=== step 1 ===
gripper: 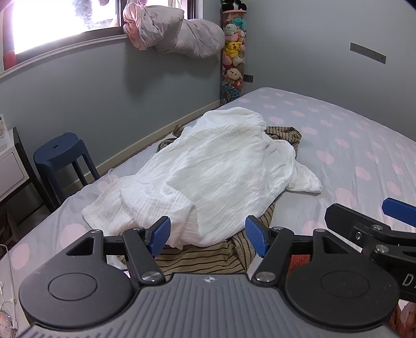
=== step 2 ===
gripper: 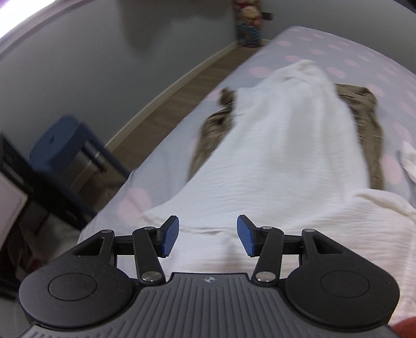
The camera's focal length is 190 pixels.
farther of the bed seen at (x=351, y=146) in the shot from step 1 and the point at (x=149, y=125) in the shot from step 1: the point at (x=149, y=125) in the shot from step 1
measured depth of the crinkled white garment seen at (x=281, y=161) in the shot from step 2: 0.252 m
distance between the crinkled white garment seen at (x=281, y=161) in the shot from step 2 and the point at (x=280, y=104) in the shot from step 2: 0.118 m
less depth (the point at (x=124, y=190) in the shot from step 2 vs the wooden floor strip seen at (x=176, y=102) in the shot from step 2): the point at (x=124, y=190) in the shot from step 2
